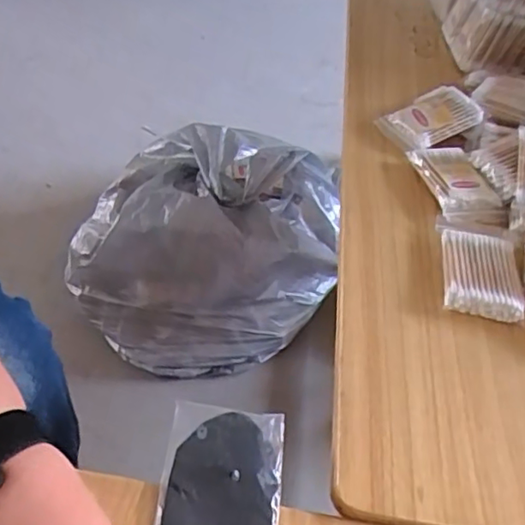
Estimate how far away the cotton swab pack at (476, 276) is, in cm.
45.7
